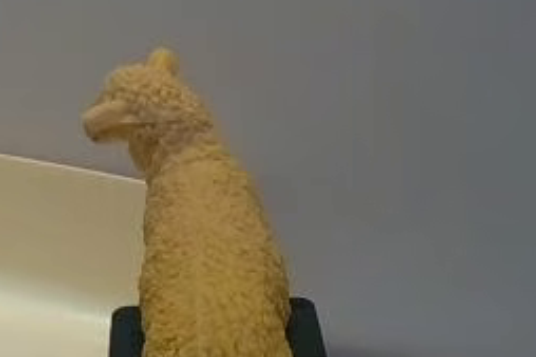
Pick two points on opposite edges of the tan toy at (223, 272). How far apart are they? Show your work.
Actual size ≈ 2.9 cm
Opposite edges: (140, 290), (282, 260)
Size in pixels = √((282 − 140)² + (290 − 260)²) = 145 px
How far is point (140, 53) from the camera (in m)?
0.390
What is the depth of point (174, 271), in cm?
16.1
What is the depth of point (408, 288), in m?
0.410
